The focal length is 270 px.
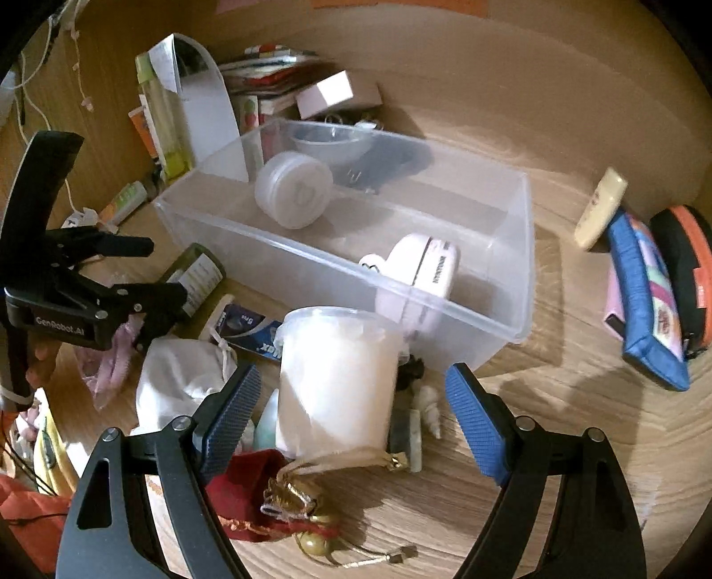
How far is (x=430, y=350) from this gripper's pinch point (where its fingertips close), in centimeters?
4.8

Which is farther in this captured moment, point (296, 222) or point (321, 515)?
point (296, 222)

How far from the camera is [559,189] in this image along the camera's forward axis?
0.800 feet

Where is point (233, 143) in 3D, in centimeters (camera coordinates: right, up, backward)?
(-10.8, 13.9, -20.6)

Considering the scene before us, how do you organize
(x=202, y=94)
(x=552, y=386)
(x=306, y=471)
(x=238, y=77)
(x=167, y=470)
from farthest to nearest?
1. (x=202, y=94)
2. (x=238, y=77)
3. (x=552, y=386)
4. (x=306, y=471)
5. (x=167, y=470)

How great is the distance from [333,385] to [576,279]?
0.843 ft

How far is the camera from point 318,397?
10.5 centimetres

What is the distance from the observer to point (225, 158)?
0.206 m

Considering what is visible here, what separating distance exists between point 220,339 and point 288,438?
80 millimetres

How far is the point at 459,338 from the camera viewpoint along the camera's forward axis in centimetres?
12.5

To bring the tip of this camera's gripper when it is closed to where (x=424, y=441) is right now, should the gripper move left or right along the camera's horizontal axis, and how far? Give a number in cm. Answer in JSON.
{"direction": "right", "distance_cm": 4.1}

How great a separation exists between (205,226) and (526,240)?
20.1 cm

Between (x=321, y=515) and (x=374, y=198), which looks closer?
(x=321, y=515)

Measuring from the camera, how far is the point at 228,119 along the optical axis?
238mm

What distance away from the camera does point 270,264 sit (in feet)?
0.532

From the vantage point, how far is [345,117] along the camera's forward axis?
10.22 inches

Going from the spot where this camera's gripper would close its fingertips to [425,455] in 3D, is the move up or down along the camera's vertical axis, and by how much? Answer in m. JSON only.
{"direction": "down", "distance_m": 0.055}

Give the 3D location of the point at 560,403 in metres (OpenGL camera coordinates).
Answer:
(0.147, -0.076, -0.143)

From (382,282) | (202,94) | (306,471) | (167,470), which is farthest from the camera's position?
(202,94)

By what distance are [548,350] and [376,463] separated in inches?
6.20

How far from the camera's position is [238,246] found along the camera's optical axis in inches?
6.40

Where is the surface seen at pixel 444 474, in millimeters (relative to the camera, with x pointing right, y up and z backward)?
(53, -102, -128)

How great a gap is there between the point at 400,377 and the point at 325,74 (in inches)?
13.86

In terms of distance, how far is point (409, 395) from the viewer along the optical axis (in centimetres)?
15.8

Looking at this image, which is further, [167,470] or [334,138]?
[334,138]

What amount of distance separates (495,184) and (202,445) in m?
0.254

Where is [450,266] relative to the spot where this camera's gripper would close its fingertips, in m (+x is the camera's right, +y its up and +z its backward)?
(0.048, 0.051, -0.003)
